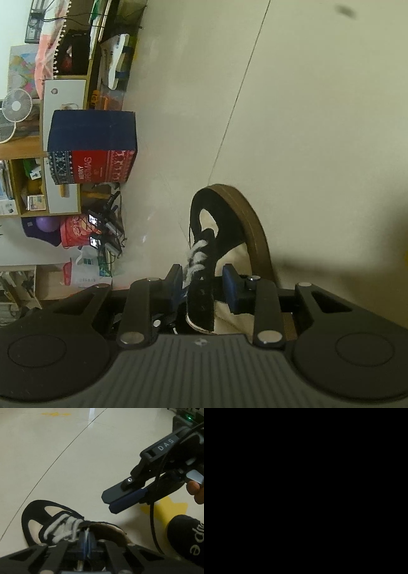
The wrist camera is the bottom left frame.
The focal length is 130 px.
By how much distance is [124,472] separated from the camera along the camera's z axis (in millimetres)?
364

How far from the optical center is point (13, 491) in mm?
261

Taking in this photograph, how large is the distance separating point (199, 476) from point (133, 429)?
48.6cm

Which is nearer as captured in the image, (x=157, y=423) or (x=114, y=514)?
(x=114, y=514)

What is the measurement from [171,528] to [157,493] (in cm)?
11.4

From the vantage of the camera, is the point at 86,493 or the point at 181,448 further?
the point at 86,493

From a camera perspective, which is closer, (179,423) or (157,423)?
(179,423)

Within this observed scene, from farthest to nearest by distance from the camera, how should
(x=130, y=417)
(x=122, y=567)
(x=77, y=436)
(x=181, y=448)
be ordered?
(x=130, y=417) > (x=77, y=436) > (x=181, y=448) > (x=122, y=567)

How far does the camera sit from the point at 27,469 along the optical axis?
0.310m

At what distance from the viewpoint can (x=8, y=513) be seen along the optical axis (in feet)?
0.752

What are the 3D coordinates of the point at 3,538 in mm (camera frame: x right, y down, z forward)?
(-186, 89, 195)

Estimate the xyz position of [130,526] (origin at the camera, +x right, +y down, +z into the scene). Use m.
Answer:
(0.061, 0.072, 0.267)

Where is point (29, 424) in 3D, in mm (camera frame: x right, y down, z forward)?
(-295, -295, 466)

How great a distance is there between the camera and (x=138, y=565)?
0.222ft

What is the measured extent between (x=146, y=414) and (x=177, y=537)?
880 mm

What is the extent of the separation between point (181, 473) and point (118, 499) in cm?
9.7

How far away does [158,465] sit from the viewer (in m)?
0.134

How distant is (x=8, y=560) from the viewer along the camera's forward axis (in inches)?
2.20

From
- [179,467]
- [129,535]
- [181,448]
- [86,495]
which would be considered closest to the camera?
[181,448]

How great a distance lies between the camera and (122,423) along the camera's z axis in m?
0.582

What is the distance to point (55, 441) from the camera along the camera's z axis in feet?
1.315

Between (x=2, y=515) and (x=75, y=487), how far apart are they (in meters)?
0.177

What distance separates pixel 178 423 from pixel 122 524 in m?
0.219
